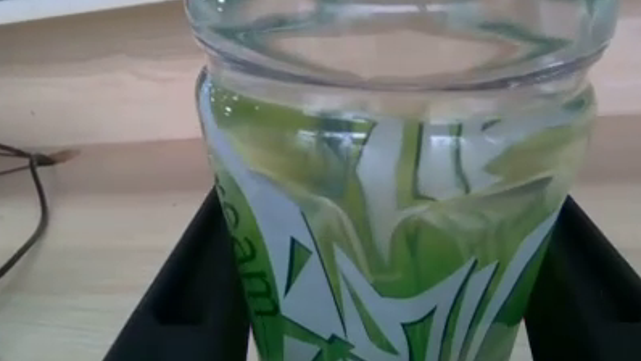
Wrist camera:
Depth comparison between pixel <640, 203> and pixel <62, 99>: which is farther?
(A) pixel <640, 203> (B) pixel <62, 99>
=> (B)
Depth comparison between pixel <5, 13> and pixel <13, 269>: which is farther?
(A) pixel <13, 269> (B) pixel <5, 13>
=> (B)
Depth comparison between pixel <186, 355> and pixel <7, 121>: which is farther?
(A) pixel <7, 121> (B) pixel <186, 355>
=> (A)
